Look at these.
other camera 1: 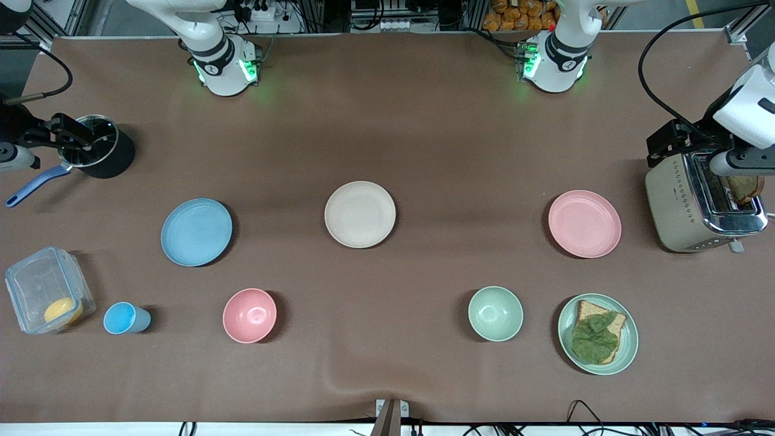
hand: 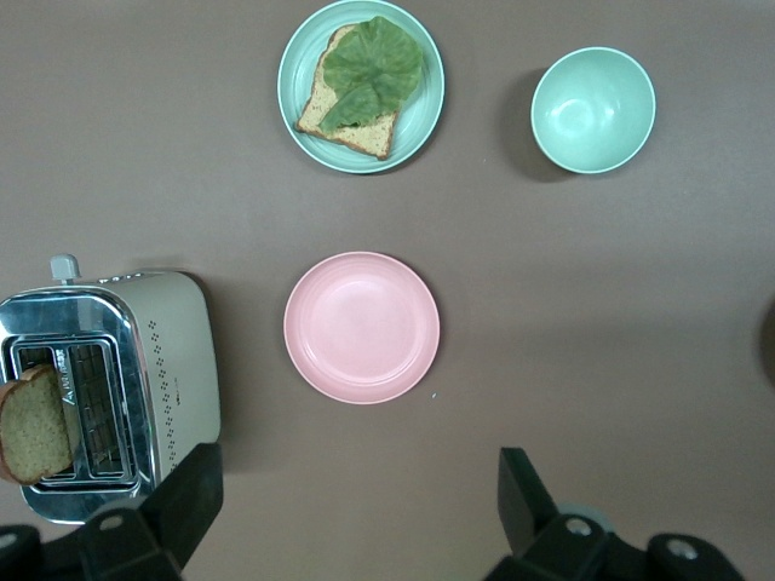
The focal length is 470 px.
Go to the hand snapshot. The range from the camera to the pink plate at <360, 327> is 24.2in.
